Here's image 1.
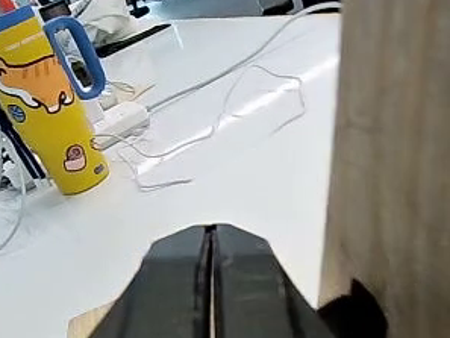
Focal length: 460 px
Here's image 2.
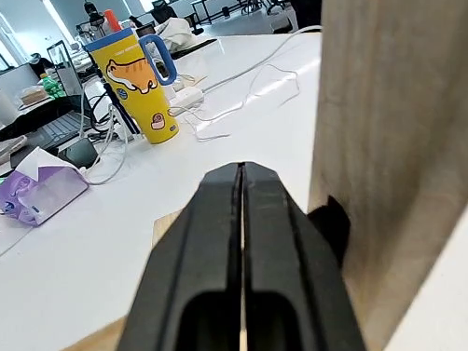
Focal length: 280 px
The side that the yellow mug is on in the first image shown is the left.
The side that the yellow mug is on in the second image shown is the left.
